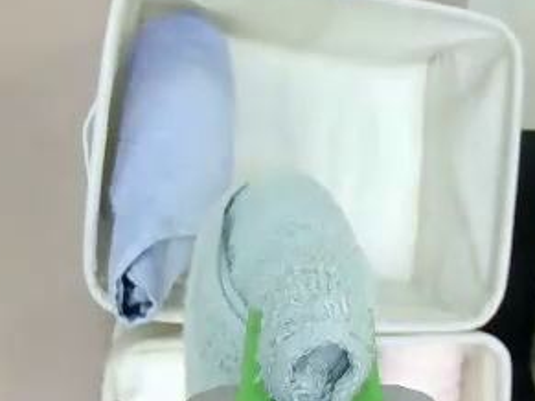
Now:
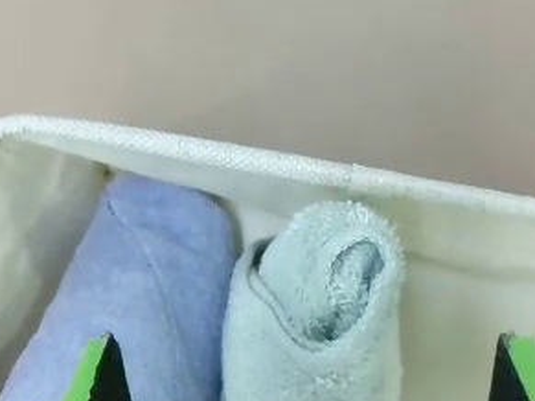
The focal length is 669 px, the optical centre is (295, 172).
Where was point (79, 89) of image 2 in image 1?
out of view
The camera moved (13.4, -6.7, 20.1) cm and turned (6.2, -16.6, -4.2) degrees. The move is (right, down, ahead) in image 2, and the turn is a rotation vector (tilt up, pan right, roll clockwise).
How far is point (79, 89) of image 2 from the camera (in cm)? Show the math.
Same point in image 1: out of view, so can't triangulate
Estimated depth ~ 35.8 cm
